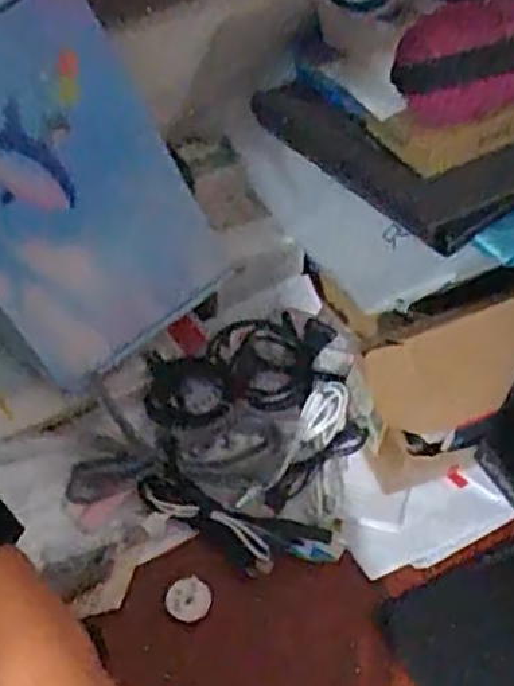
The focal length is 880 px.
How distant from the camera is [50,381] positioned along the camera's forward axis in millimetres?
699

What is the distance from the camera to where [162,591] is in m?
0.632

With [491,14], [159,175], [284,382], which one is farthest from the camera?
[284,382]

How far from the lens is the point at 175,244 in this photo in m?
0.696

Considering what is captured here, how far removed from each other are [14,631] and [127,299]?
1.188 ft

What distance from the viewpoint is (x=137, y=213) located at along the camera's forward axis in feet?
2.203

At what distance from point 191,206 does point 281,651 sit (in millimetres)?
343

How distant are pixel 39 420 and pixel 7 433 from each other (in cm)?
2.8

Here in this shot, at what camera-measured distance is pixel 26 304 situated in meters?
0.639

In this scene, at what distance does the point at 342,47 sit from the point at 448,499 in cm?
36.1

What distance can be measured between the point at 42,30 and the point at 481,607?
503 mm

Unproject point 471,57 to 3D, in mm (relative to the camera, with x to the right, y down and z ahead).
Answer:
(138, -182, 591)

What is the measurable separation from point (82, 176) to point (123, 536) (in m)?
0.264

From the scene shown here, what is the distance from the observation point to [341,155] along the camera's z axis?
0.716 m

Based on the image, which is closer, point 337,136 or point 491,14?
point 491,14

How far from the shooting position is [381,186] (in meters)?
0.684

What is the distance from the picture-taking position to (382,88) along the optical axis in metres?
0.677

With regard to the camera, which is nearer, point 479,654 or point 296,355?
point 479,654

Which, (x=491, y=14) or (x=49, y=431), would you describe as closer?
(x=491, y=14)

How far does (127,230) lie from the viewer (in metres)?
0.672

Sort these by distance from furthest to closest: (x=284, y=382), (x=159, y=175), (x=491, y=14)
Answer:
(x=284, y=382)
(x=159, y=175)
(x=491, y=14)

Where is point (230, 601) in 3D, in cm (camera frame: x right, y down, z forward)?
(-2.0, 19.1, 63.3)

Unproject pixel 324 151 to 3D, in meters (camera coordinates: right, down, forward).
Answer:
(0.054, -0.152, 0.727)
